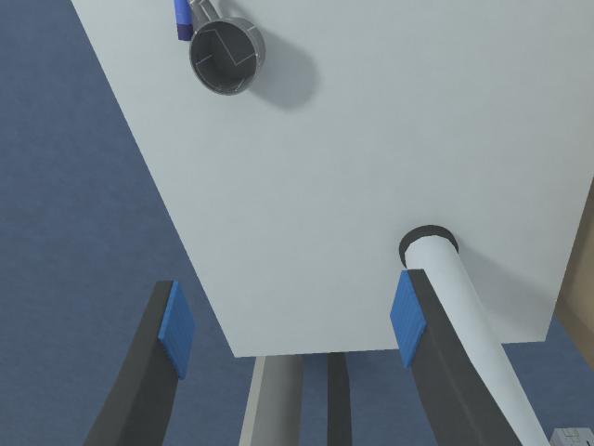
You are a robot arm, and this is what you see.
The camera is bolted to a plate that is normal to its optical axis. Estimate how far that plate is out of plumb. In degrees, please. 56
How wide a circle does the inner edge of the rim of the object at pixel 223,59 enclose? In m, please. 0.071
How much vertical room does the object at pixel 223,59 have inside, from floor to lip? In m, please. 0.066
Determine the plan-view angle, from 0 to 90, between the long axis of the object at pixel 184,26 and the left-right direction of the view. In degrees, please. 87
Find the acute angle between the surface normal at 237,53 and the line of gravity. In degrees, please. 0
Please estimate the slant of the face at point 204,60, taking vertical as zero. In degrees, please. 2
